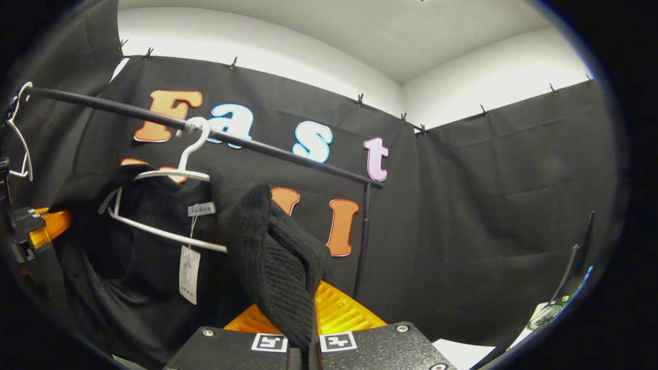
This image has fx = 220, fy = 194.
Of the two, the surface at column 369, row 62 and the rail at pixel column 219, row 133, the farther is the surface at column 369, row 62.
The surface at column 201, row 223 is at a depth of 25 cm.
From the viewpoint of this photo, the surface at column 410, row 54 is 219 cm away.
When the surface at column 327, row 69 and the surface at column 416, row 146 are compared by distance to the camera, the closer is the surface at column 416, row 146.
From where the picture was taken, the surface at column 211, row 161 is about 81 cm away.
